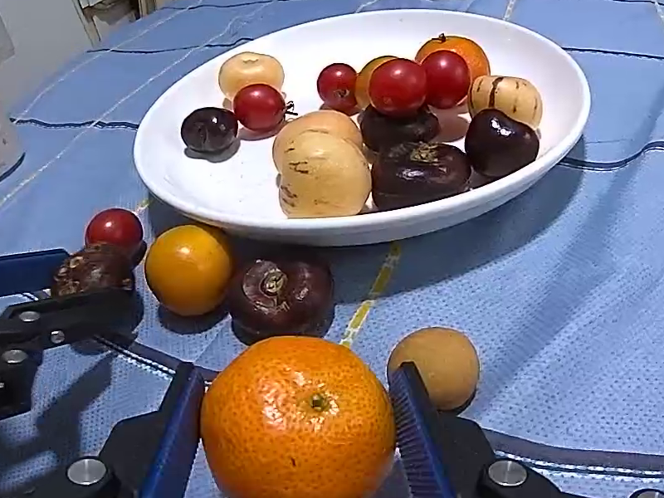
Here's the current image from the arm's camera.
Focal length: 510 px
> If the camera moved only as far as the small red tomato at pixel (395, 83) is away, would it still fall short of the orange at pixel (298, 416)?
no
> A rope from the camera is just long enough to reach the small red tomato at pixel (395, 83). Would it reach the orange at pixel (298, 416) too?
yes
